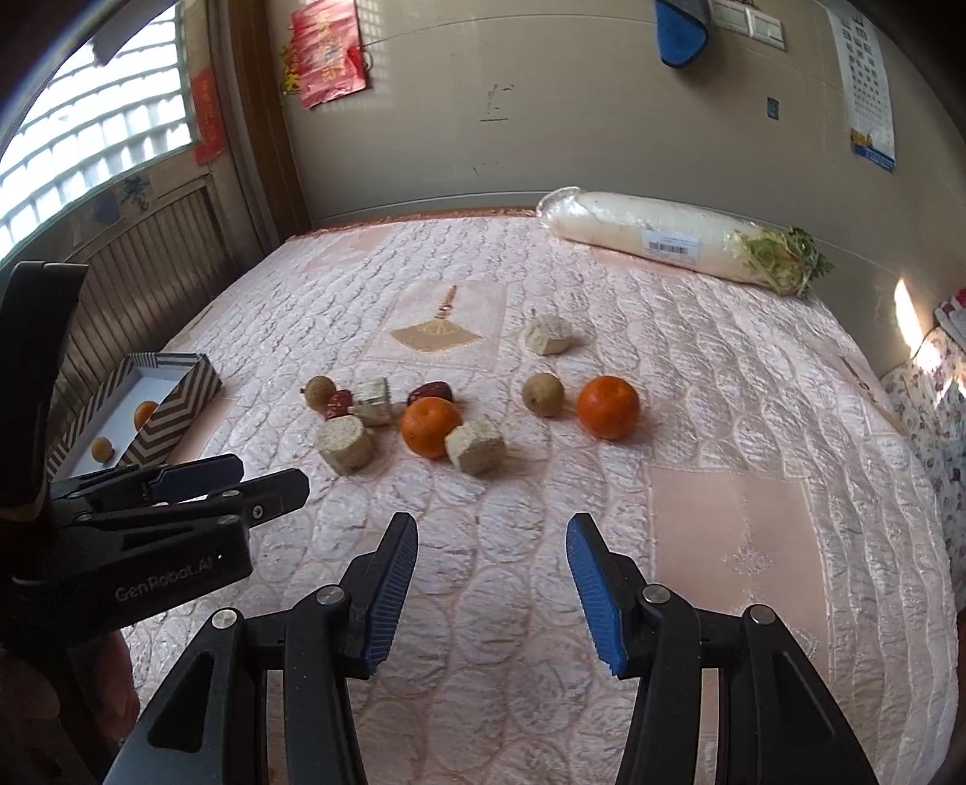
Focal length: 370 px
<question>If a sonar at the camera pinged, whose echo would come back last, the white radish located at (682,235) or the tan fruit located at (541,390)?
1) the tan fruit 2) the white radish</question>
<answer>2)</answer>
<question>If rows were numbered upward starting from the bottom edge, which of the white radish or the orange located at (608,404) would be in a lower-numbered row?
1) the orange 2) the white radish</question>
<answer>1)</answer>
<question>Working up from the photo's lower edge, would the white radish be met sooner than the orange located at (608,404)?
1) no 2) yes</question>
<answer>1)</answer>
